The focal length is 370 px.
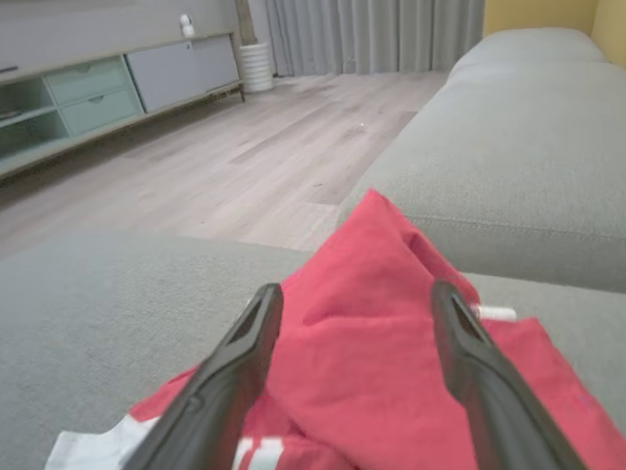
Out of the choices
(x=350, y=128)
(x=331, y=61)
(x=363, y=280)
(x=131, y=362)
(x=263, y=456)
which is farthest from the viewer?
(x=331, y=61)

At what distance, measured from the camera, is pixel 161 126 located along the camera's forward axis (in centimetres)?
274.5

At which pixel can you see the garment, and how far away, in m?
(359, 369), 0.165 m

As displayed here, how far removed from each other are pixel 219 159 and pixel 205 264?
1.618m

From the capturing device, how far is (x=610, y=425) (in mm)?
147

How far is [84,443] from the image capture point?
21.5 centimetres

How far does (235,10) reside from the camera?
132.65 inches

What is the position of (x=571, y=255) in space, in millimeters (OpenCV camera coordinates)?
(304, 23, 402)

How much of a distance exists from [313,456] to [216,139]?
2270mm

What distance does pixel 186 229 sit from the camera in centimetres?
130.4

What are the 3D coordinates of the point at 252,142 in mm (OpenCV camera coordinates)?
(-325, -501, 2102)

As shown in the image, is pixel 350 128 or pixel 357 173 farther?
pixel 350 128

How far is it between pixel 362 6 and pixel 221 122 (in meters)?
1.797

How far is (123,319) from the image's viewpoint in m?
0.320

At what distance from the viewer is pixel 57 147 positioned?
1916 mm

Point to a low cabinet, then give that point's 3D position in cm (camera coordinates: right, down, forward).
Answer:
(45, 107), at (-125.8, -59.8, 188.2)

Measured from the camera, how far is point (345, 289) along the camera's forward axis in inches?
7.25

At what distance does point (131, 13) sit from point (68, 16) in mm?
443

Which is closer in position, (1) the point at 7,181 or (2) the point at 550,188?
(2) the point at 550,188
